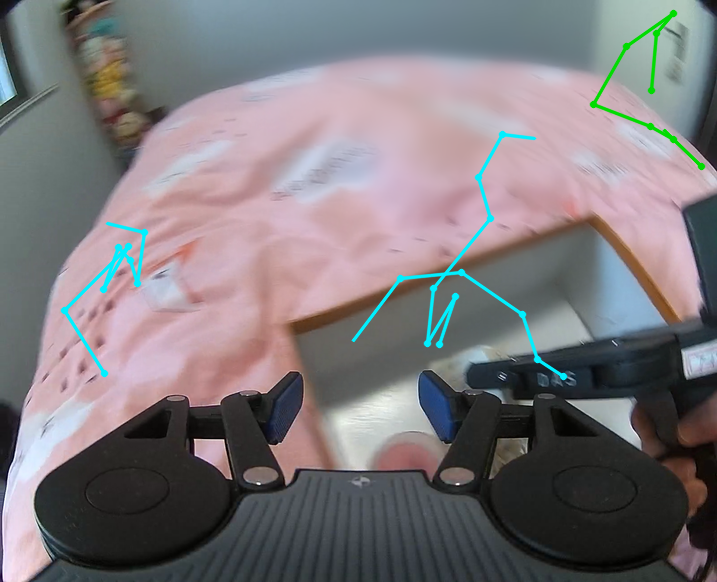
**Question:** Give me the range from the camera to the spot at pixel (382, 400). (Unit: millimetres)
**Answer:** 284

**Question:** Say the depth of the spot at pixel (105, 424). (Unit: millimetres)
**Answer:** 192

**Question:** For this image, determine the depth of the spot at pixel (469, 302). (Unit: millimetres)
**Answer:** 281

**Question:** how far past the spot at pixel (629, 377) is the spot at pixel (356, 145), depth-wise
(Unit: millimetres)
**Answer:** 361

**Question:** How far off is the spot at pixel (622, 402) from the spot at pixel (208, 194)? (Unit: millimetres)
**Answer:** 608

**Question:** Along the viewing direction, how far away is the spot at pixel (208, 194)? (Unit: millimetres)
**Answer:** 457

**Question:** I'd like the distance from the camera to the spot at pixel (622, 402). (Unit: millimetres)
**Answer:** 257

